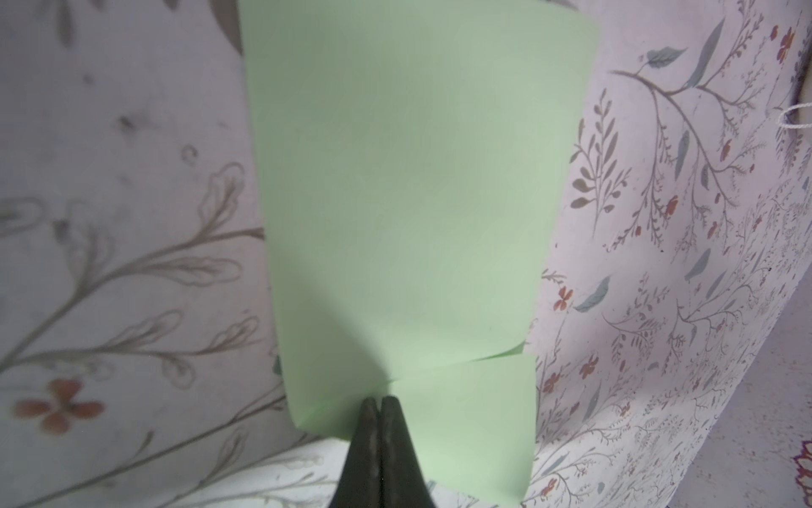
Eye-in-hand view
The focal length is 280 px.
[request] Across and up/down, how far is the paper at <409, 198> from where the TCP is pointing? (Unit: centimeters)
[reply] Roughly 0.8 centimeters to the right and 6.5 centimeters up.
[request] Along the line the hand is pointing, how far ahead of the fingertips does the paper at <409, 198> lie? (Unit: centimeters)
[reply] 1.5 centimeters ahead.
